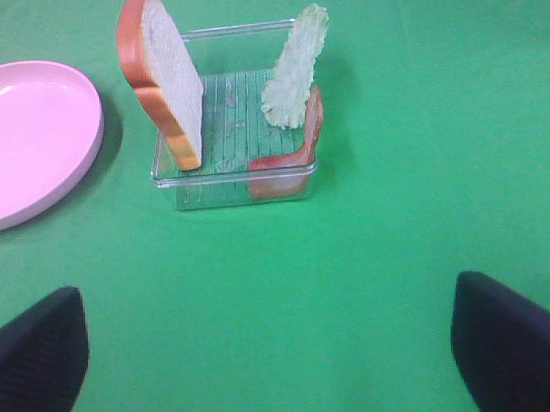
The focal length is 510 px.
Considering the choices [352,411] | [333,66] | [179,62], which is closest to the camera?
[352,411]

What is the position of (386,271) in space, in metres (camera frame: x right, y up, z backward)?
(0.083, -0.049, -0.384)

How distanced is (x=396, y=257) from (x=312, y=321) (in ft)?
0.268

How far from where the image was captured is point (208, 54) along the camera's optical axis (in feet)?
1.705

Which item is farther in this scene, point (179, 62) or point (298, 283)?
point (179, 62)

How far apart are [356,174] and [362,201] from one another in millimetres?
29

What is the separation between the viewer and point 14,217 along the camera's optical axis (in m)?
0.412

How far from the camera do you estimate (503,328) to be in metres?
0.101

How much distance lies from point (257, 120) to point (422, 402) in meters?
0.278

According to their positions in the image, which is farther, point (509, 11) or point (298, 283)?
point (509, 11)

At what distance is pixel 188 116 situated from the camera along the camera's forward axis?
0.439 metres

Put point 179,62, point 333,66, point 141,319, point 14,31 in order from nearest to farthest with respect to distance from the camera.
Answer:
1. point 141,319
2. point 179,62
3. point 333,66
4. point 14,31

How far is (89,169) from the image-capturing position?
46.6 centimetres

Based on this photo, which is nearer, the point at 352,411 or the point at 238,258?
the point at 352,411

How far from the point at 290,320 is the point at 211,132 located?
7.95 inches

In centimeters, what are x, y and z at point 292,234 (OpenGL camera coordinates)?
(1.4, -2.3, -40.9)

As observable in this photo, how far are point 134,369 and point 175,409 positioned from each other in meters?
0.042

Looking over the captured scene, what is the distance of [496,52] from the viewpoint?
50.8 centimetres

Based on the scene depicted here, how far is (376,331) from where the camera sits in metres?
0.359

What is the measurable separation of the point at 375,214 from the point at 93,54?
37.0 centimetres

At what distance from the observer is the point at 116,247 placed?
0.416 m

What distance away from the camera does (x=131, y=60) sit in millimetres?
362

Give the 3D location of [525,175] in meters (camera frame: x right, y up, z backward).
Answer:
(0.204, 0.025, -0.421)
